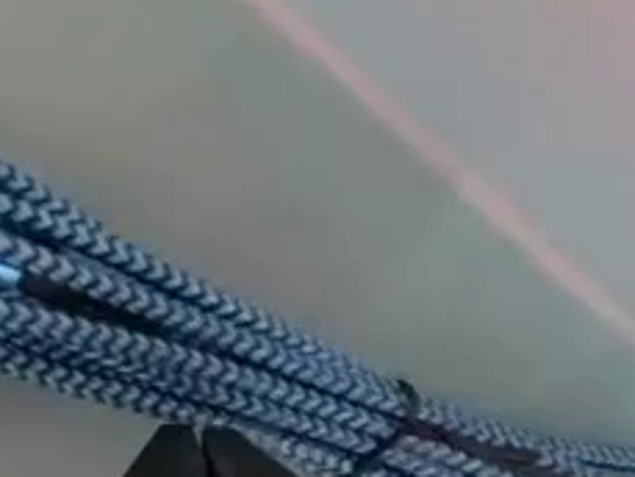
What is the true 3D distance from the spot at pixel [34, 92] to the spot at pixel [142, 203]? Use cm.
2 cm
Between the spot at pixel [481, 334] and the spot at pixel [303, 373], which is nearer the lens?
the spot at pixel [303, 373]
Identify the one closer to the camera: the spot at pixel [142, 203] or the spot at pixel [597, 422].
the spot at pixel [142, 203]
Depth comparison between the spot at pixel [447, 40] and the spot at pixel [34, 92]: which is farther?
the spot at pixel [447, 40]
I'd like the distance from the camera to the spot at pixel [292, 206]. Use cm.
13 cm
